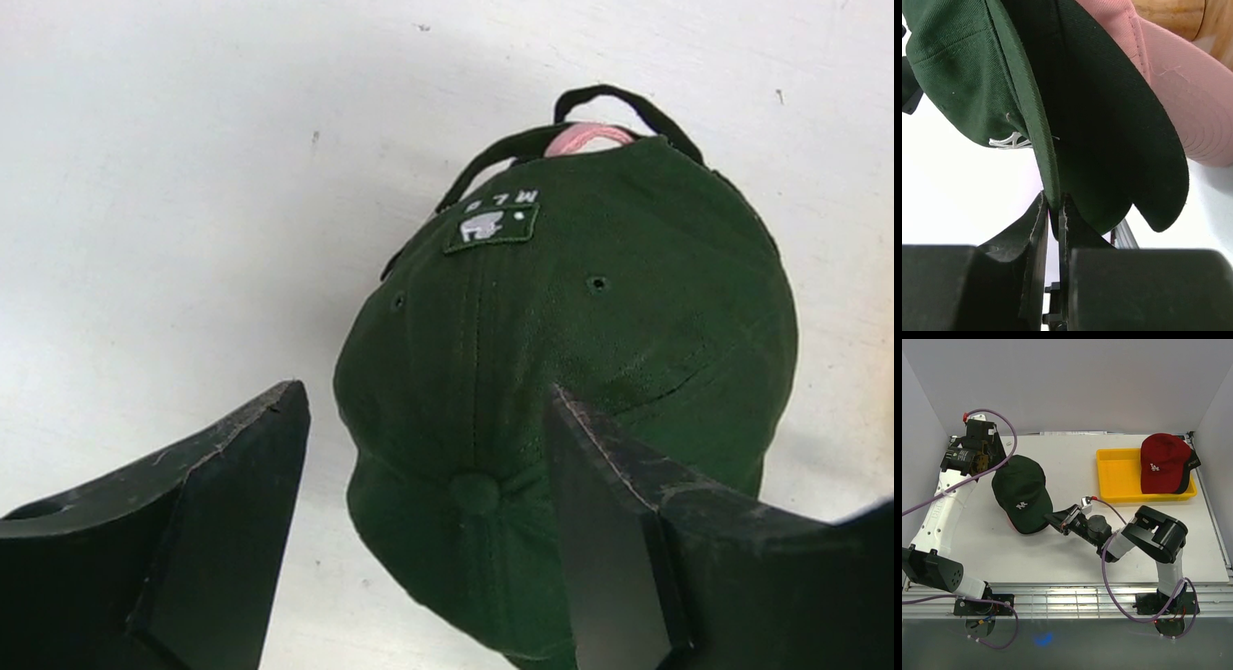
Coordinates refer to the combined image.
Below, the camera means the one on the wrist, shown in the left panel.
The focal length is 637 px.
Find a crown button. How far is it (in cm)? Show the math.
Position in the image: (474, 490)
Edge pixels: (450, 495), (498, 495)
Span in pixels = 498 - 450 = 48 px
Physical span ≈ 1.3 cm
Depth = focal length · physical span / span in pixels = 637 · 1.3 / 48 = 17.3 cm
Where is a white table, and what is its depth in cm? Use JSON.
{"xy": [183, 129], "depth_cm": 40.5}
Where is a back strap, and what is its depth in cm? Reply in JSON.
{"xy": [648, 109], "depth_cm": 42.6}
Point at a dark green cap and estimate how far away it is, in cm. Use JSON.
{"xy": [620, 339], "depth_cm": 17.3}
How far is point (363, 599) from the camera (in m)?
0.426
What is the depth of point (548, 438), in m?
0.142
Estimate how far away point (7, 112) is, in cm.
39.6
